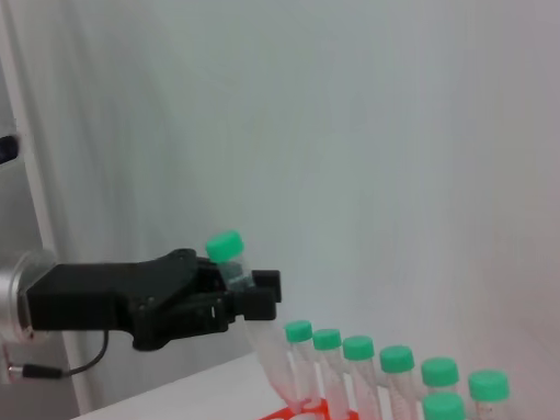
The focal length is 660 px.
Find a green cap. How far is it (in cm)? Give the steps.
Location: (489, 385)
Endpoints: (489, 371), (489, 401)
Apparent size = 401 - 371 = 30 px
True size ~ 1.8 cm
Depth = focal length * true size / apparent size = 660 * 1.8 / 30 = 39.6 cm
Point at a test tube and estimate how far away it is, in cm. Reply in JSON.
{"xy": [396, 358], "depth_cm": 44.4}
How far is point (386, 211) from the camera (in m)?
0.67
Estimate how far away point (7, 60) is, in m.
1.85
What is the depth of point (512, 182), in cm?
53.9
